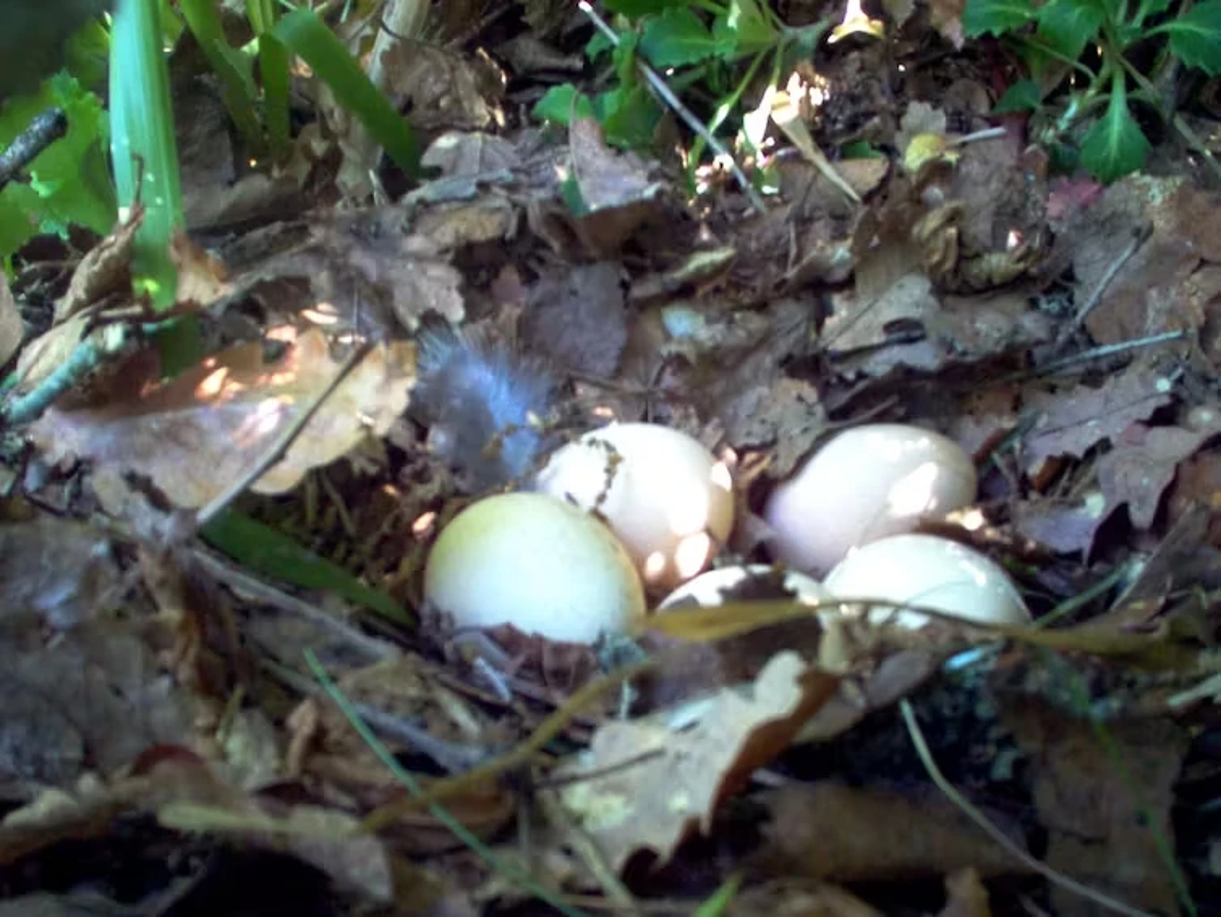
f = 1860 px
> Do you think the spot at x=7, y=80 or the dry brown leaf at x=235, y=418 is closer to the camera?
Looking at the spot at x=7, y=80 and the dry brown leaf at x=235, y=418, the camera sits closer to the spot at x=7, y=80.
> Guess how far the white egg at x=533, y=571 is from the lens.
From the lens, the white egg at x=533, y=571 is about 46.3 cm away.
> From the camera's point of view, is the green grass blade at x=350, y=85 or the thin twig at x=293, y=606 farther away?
In this photo, of the thin twig at x=293, y=606 and the green grass blade at x=350, y=85, the more distant one is the green grass blade.
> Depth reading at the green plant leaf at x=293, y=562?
The distance between the camera and the green plant leaf at x=293, y=562 comes out to 45.2 cm.
